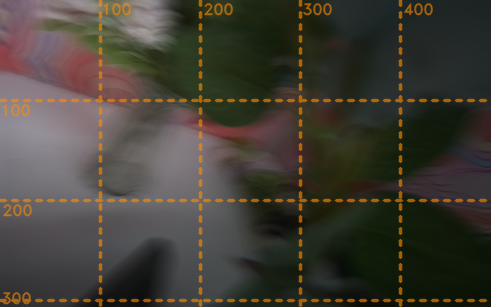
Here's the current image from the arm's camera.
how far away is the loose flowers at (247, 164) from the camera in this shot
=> 54 cm
